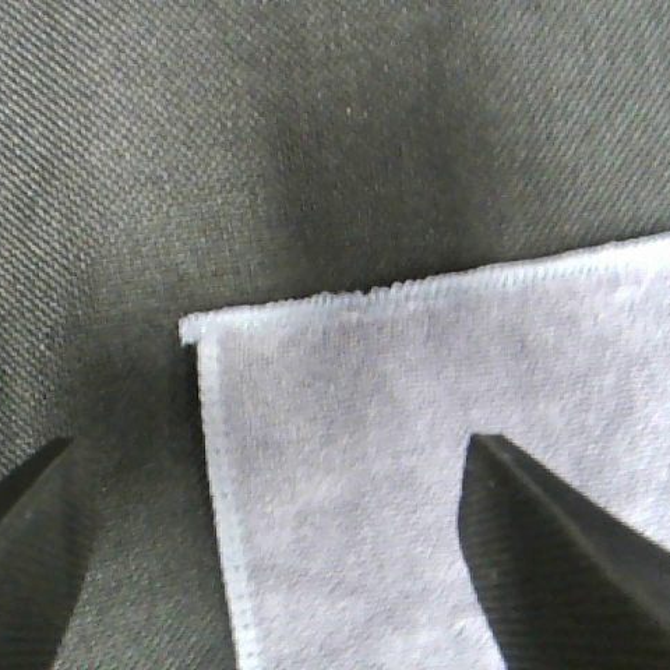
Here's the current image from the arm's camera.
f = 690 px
<question>Please find the distance between the large grey-lavender microfibre towel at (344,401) and the gripper's fingertips. Round it.</question>
<answer>The Euclidean distance from the gripper fingertips to the large grey-lavender microfibre towel is 4 cm.</answer>
